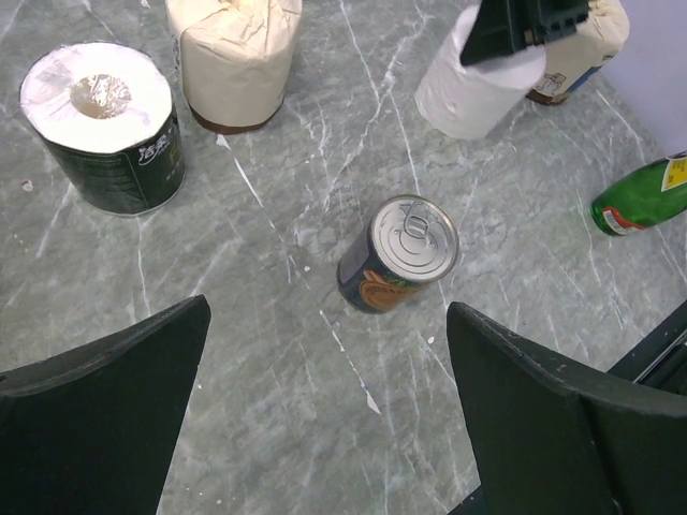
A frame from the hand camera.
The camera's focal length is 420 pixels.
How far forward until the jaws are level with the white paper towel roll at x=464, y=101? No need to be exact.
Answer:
~36 cm.
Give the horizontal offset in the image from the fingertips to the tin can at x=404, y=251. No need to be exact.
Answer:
5 cm to the right.
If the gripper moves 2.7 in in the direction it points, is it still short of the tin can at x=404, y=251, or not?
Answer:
Yes.
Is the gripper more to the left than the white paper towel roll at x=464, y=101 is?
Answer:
Yes.
